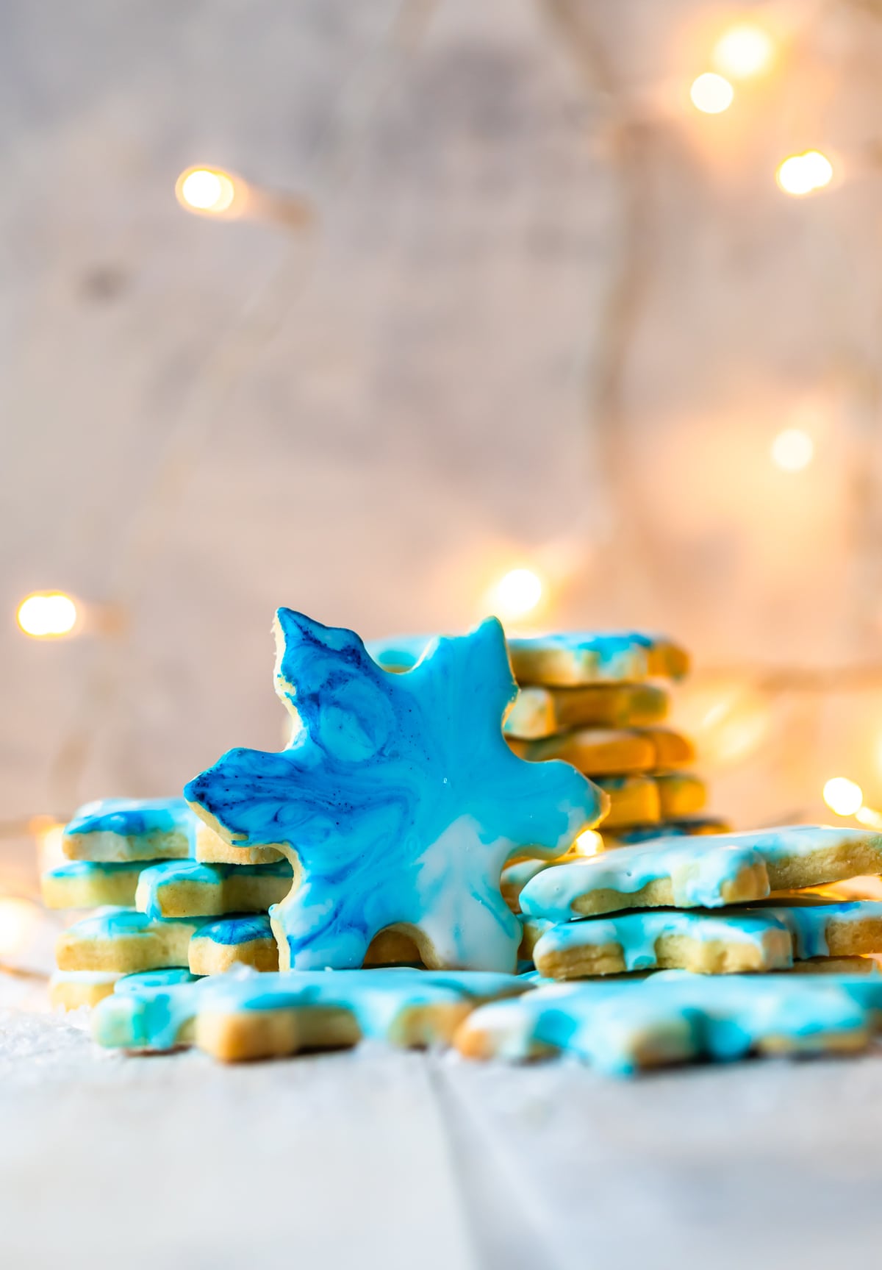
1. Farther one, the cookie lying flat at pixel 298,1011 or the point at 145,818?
the point at 145,818
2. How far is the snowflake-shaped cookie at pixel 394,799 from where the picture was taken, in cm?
37.2 cm
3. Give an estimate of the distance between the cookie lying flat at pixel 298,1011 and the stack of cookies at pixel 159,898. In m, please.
0.070 m
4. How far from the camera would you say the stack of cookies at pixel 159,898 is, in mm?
374 mm
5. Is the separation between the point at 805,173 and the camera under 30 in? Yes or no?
yes
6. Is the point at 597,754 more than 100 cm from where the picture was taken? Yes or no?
no
